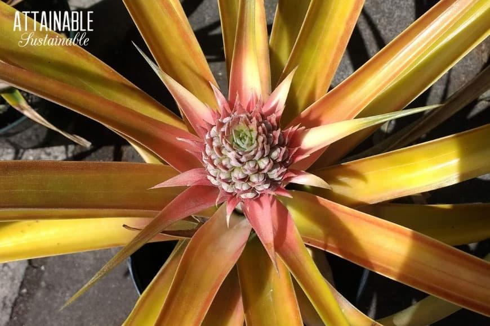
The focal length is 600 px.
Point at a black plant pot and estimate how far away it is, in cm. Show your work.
Position in the image: (148, 262)
Opposite edges: (133, 282), (166, 241)
Apparent size = √((166 − 133)² + (282 − 241)²) = 53 px
Real size ≈ 6.4 cm
Depth = focal length × real size / apparent size = 600 × 6.4 / 53 = 72.5 cm
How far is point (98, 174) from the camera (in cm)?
49.9
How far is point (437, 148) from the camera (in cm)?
52.9
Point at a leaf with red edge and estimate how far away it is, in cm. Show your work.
Position in the image: (158, 225)
Opposite edges: (63, 306), (214, 186)
Apparent size = √((214 − 63)² + (306 − 186)²) = 193 px
Real size ≈ 15.9 cm
Depth = focal length × real size / apparent size = 600 × 15.9 / 193 = 49.4 cm
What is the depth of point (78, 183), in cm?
48.6
